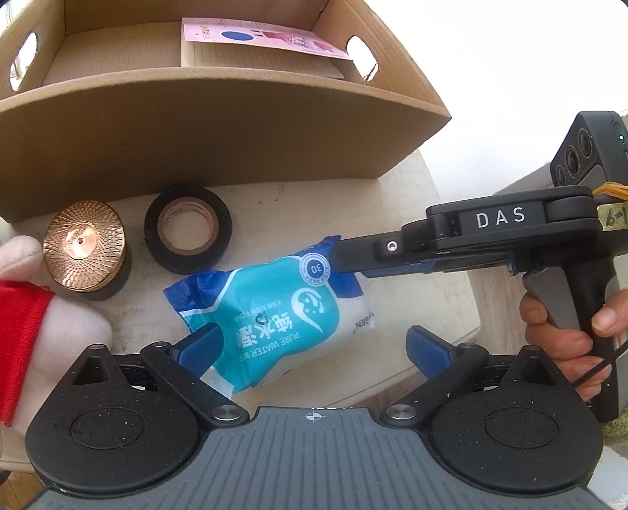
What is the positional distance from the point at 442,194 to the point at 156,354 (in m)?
0.617

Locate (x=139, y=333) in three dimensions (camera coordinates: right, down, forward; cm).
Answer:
(-12.3, 4.8, 17.2)

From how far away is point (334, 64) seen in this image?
11.61 inches

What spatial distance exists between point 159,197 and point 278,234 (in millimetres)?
102

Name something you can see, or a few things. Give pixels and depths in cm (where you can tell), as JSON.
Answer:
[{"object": "pink sheet", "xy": [267, 39]}, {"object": "open cardboard box", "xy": [219, 129], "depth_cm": 16.0}, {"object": "white table", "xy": [399, 203]}, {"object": "black tape roll", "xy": [188, 227], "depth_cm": 20.3}, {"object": "notebook", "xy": [251, 59], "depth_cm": 24.7}, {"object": "copper lid", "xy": [84, 251]}]

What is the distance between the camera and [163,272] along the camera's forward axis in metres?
0.190

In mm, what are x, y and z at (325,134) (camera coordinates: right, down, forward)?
(6, -95, 201)

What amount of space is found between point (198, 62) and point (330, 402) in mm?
330

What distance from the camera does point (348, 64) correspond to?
27.8cm

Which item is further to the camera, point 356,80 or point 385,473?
point 356,80

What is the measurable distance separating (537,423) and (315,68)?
35.5 cm

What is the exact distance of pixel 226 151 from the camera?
18.5cm

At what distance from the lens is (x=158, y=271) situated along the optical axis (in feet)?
0.620

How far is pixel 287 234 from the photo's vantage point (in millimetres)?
245

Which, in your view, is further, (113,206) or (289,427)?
(113,206)

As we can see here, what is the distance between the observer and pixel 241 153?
19.4 cm

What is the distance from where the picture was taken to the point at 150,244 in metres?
0.180

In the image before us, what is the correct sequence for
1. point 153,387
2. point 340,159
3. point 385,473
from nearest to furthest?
point 385,473 → point 153,387 → point 340,159
